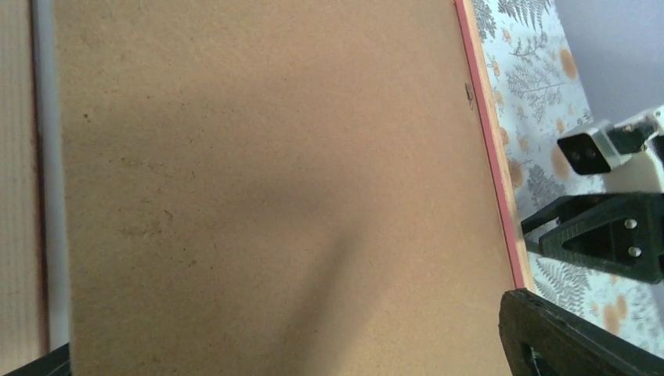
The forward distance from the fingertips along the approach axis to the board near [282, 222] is 7.8 cm.
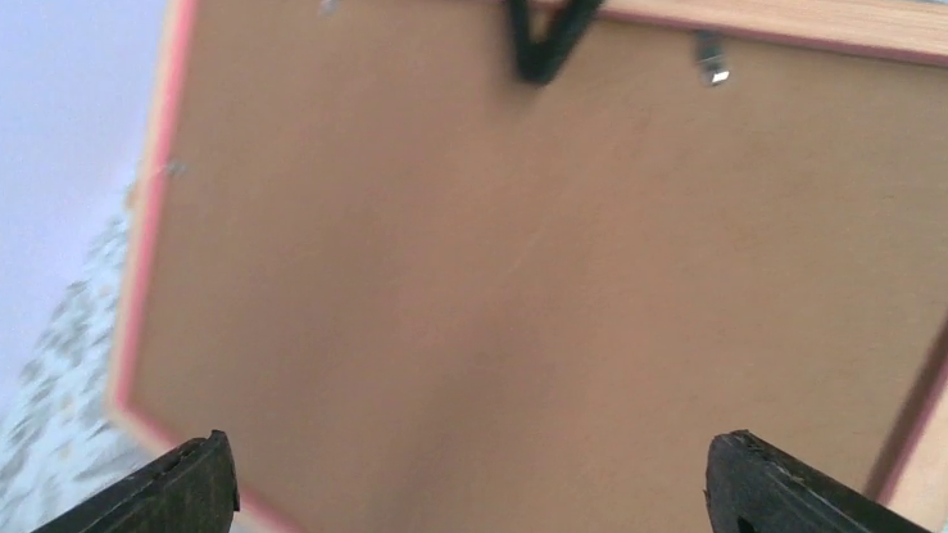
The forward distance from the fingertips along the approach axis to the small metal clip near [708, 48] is 15.1 cm.
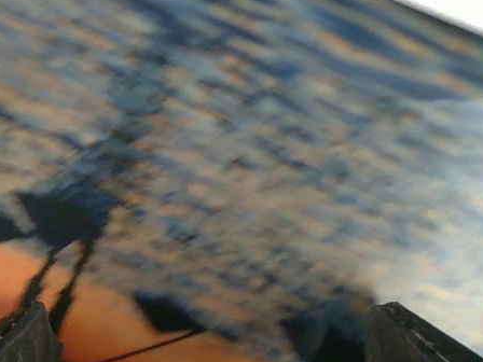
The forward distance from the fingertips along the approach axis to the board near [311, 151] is 1.8 cm.
